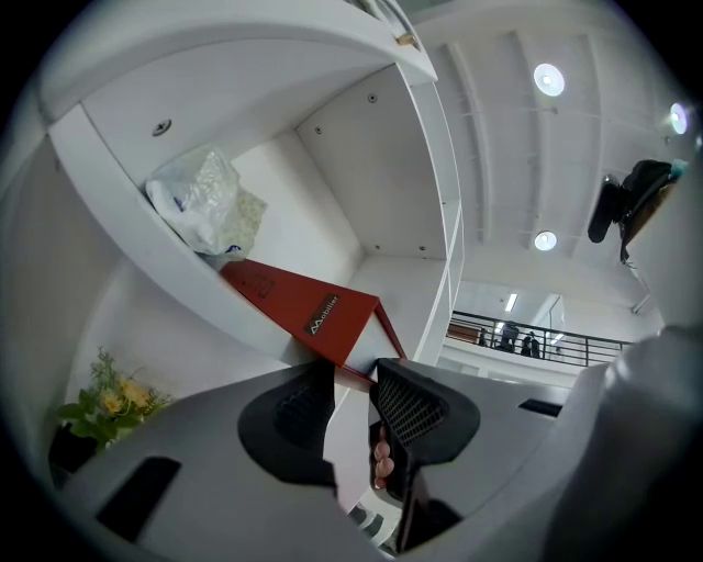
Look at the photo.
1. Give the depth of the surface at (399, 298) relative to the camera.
Its depth is about 35.9 cm.
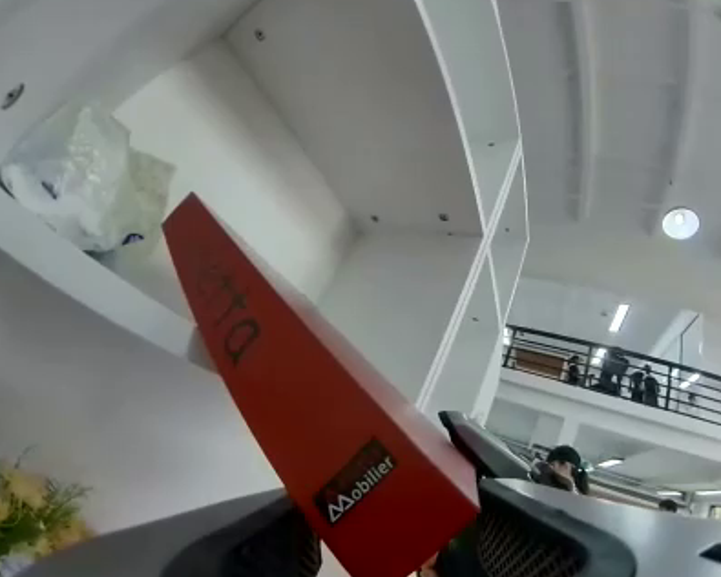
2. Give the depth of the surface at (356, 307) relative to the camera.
Its depth is about 42.5 cm.
